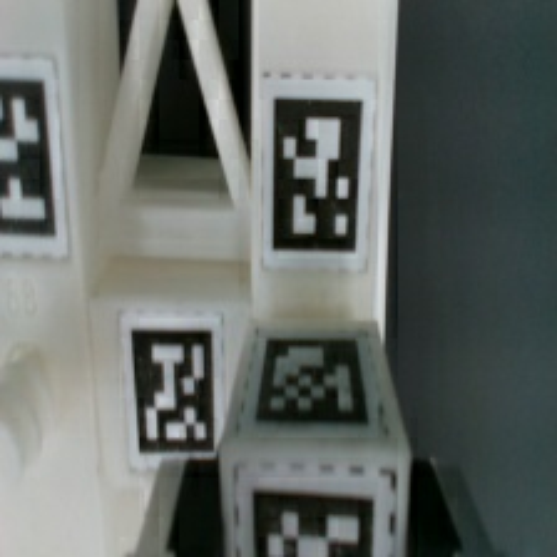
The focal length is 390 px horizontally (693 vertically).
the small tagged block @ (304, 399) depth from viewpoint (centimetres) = 7
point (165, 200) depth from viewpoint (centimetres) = 11
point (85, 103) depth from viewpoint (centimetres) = 10
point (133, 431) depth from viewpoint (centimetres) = 11
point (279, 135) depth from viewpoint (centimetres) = 9
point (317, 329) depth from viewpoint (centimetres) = 8
